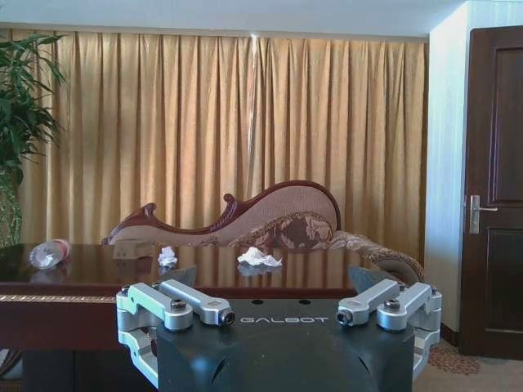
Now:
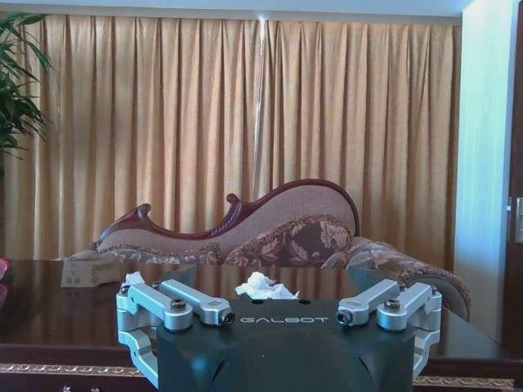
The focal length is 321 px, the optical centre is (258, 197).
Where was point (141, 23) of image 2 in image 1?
[144, 39]
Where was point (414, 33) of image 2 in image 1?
[390, 49]
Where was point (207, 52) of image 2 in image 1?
[204, 66]
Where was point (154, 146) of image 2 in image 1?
[156, 151]
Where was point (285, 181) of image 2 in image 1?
[276, 182]
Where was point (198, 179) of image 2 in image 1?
[196, 180]
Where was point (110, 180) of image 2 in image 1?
[116, 182]
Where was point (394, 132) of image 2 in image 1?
[373, 138]
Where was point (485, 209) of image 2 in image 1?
[447, 205]
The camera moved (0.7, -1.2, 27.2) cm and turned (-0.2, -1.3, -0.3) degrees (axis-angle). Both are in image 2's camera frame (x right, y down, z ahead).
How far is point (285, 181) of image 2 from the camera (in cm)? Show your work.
Match in image 1: (276, 182)
Lens distortion: small
With the camera's turn undone = (276, 182) rotated by (0.2, 1.3, 0.3) degrees = (283, 181)
Shift in x = 283 − 285 = -2 px, too small to triangulate
Depth by eye ≈ 257.2 cm
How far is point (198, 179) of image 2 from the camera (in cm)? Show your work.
Match in image 1: (196, 180)
Lens distortion: small
With the camera's turn undone = (196, 180) rotated by (0.2, 1.3, 0.3) degrees = (204, 179)
Shift in x = 204 − 198 = 6 px, too small to triangulate
Depth by eye ≈ 254.5 cm
